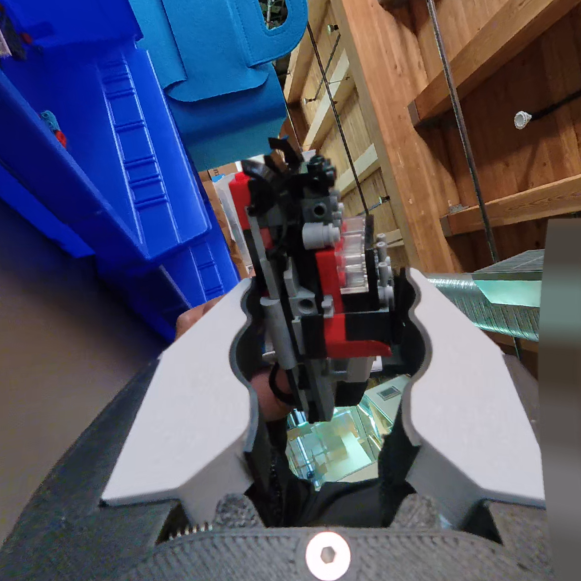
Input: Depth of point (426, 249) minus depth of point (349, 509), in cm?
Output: 354.9 cm
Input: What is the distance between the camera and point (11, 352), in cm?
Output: 18.6 cm
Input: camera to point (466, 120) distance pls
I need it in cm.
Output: 342.0 cm
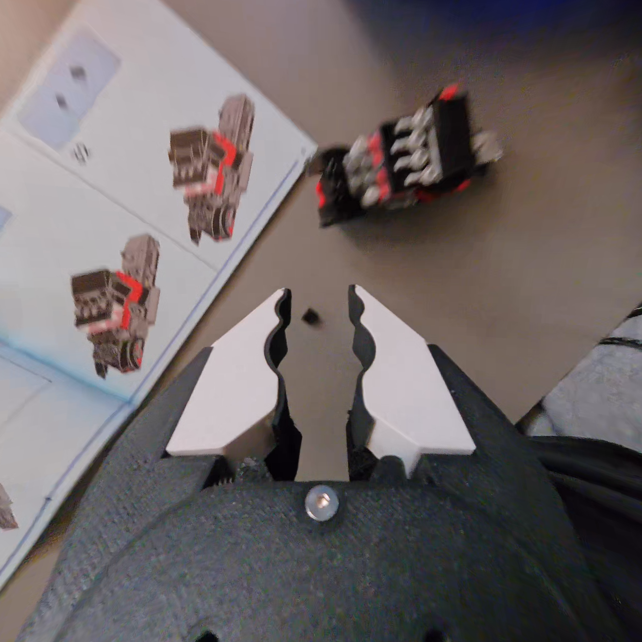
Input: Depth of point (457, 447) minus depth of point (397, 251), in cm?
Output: -12.4 cm
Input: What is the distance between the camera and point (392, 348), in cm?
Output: 9.3 cm
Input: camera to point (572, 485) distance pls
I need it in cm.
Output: 20.2 cm
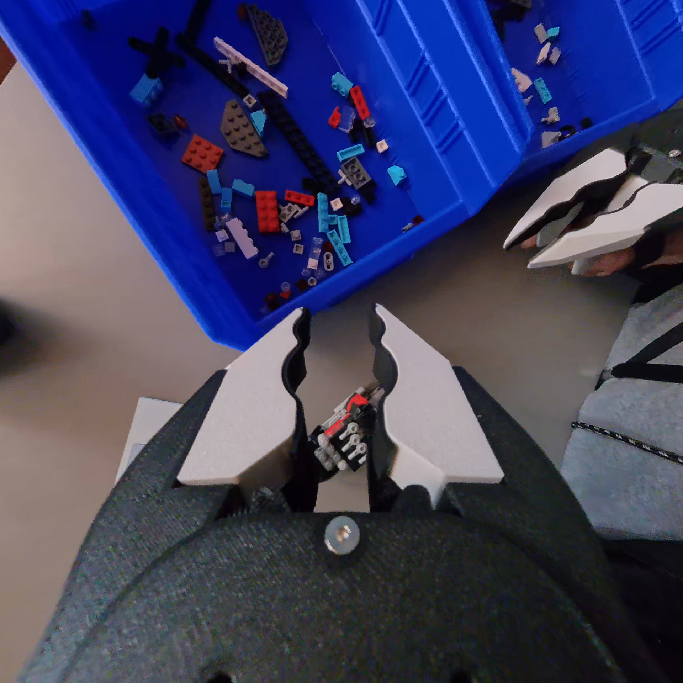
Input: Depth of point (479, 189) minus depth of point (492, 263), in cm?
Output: -7.8 cm
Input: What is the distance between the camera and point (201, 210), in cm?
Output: 23.0 cm
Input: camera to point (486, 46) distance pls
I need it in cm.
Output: 17.0 cm
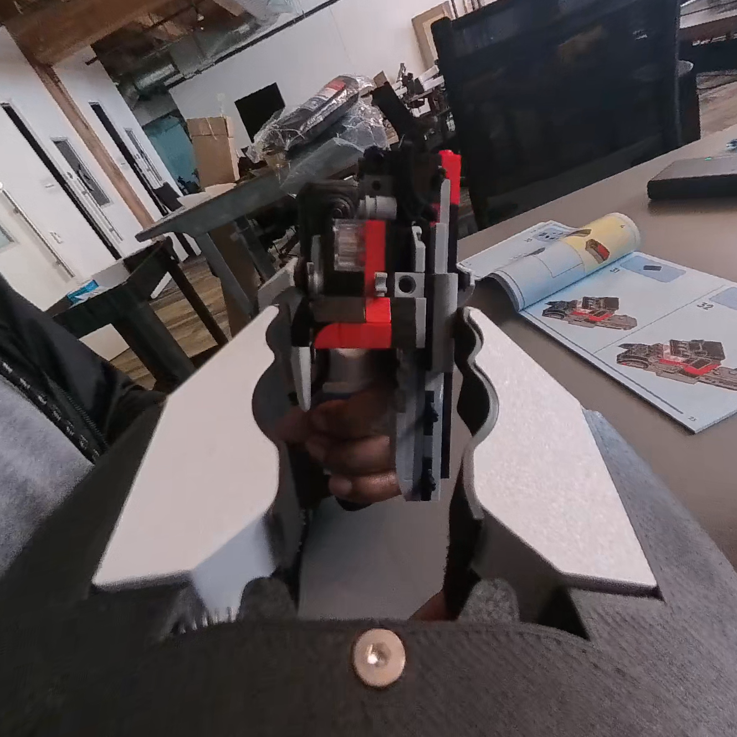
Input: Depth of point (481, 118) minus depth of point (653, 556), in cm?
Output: 85.4 cm
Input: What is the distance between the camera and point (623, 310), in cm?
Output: 35.0 cm
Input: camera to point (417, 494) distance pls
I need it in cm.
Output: 16.1 cm
